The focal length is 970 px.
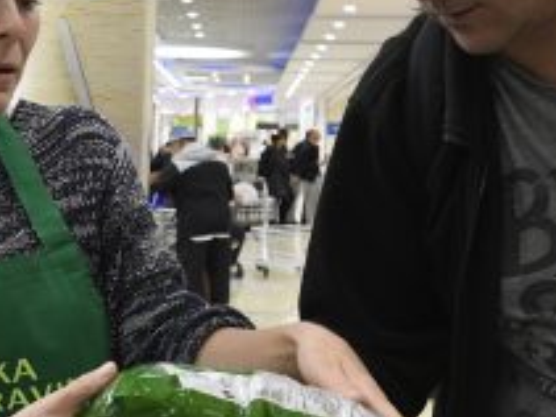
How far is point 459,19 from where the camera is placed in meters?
1.07

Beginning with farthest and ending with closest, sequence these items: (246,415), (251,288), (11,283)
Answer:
(251,288) → (11,283) → (246,415)

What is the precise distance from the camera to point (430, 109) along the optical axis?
3.83 ft

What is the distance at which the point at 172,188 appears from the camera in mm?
7285

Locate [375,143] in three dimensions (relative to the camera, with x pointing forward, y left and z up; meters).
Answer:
(1.19, -0.12, 0.08)

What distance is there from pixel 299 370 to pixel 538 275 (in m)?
0.30

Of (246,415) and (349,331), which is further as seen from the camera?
(349,331)

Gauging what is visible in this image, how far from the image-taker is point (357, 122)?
121 centimetres

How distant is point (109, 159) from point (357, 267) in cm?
34

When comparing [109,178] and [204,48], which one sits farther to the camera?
[204,48]

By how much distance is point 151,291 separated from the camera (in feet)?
3.95

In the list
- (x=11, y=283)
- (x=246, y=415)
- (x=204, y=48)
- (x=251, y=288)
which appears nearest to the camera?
(x=246, y=415)

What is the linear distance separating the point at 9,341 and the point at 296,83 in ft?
93.6

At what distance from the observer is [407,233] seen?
120 cm

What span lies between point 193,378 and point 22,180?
0.45 meters

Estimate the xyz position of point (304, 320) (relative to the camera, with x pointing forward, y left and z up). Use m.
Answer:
(1.19, -0.03, -0.14)

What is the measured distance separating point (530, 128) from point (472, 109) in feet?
0.25

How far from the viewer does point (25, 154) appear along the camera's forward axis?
1196 mm

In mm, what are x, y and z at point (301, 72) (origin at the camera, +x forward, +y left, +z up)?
(25261, -627, 3571)

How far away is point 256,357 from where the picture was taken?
1099 mm

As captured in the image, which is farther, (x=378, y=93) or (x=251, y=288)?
(x=251, y=288)

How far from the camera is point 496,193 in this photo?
3.68 feet

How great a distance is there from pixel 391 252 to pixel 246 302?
8.16 m
